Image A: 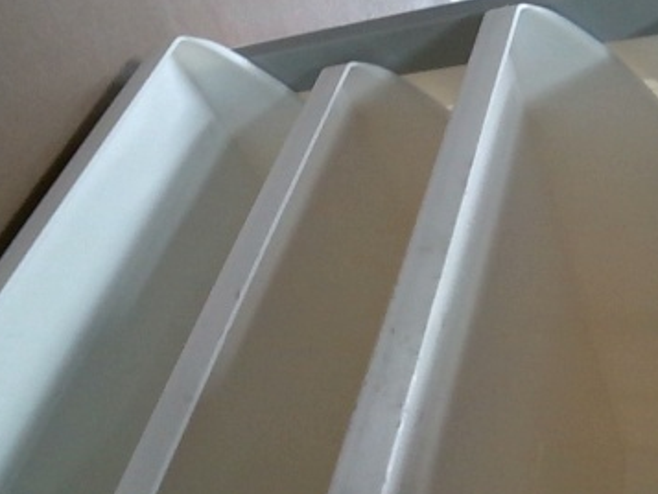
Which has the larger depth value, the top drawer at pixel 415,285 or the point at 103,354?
The point at 103,354.

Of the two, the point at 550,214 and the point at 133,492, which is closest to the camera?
The point at 133,492.

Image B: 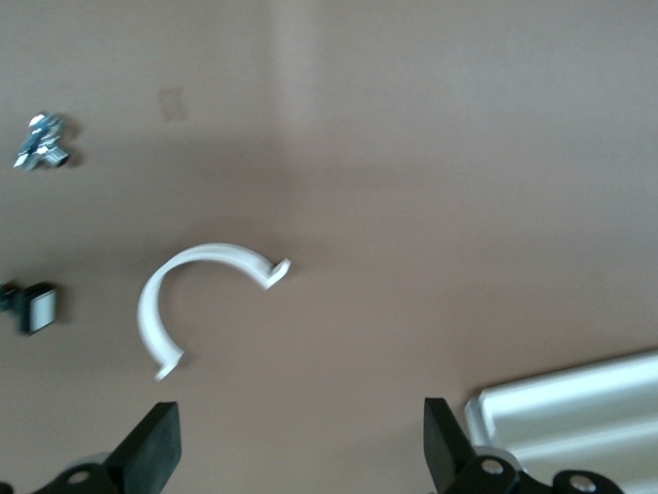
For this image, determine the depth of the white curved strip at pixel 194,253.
43.8 cm.

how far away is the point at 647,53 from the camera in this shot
38.6 cm.

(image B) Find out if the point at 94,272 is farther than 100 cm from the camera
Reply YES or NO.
NO.

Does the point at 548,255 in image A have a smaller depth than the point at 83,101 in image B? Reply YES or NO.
YES.

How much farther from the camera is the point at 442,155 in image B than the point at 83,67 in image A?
13.8 cm.

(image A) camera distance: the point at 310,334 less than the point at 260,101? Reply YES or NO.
YES.

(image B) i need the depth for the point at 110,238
44.1 cm.

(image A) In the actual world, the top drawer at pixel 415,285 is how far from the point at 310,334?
6.4 cm.

